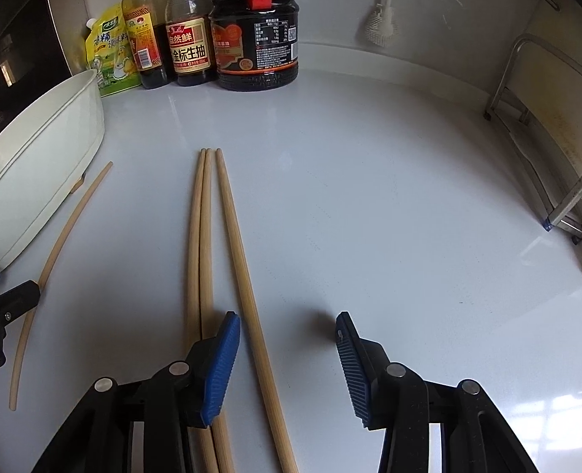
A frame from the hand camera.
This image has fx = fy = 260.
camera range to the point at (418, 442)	43 millimeters
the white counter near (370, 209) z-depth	167 millimeters
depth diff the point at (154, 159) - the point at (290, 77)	-72 millimeters
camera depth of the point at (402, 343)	118 millimeters
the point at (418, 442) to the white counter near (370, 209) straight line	143 millimeters
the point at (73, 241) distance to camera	152 millimeters
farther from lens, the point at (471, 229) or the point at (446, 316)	the point at (471, 229)
